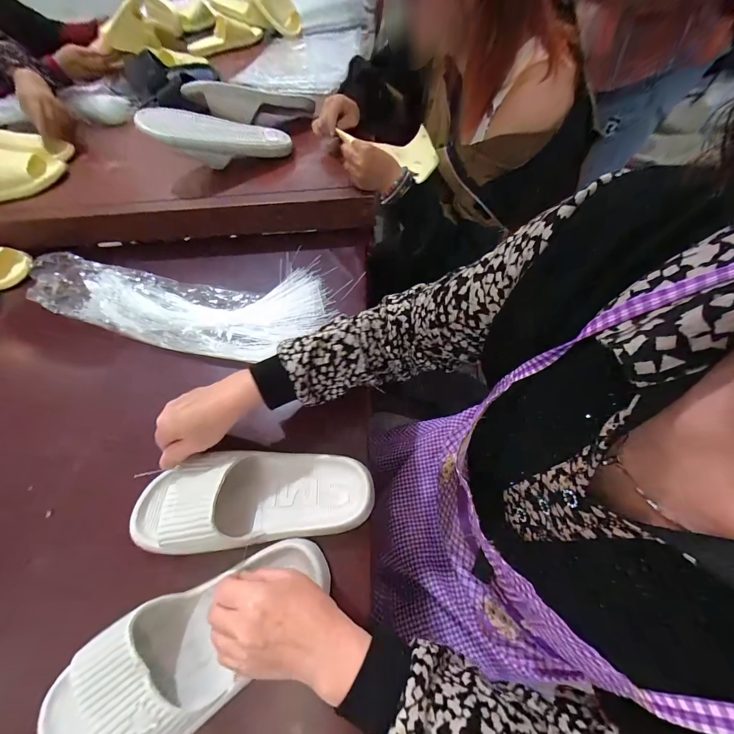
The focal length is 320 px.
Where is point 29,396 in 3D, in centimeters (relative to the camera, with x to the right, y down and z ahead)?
(-53.4, 4.7, 51.0)

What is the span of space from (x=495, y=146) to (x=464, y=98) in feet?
0.78

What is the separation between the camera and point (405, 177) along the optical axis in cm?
57.6

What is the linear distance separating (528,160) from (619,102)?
0.51 m

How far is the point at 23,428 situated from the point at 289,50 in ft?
4.64

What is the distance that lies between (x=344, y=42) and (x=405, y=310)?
147.1cm

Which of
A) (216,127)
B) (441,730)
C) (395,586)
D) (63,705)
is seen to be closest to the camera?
(441,730)

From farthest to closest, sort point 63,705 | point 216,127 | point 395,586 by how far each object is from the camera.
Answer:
1. point 216,127
2. point 395,586
3. point 63,705

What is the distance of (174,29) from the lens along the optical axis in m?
1.21

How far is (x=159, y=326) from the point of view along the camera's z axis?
538mm

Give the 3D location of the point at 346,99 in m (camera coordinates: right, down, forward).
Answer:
(-0.041, -0.526, 0.634)

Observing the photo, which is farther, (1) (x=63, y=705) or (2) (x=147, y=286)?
(2) (x=147, y=286)

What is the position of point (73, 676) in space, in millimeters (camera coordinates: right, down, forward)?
(-265, 280, 292)

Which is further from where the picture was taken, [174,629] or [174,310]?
[174,310]

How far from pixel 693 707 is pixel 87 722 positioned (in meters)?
0.44

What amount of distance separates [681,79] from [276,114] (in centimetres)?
98.6

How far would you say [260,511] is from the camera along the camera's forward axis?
374 mm

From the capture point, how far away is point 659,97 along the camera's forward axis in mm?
797

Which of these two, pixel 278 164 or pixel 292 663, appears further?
pixel 278 164

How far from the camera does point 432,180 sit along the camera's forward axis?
1.960 feet

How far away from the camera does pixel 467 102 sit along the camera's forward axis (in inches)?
26.26

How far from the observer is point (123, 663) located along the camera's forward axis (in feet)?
0.90

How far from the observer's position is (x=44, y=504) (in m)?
0.44
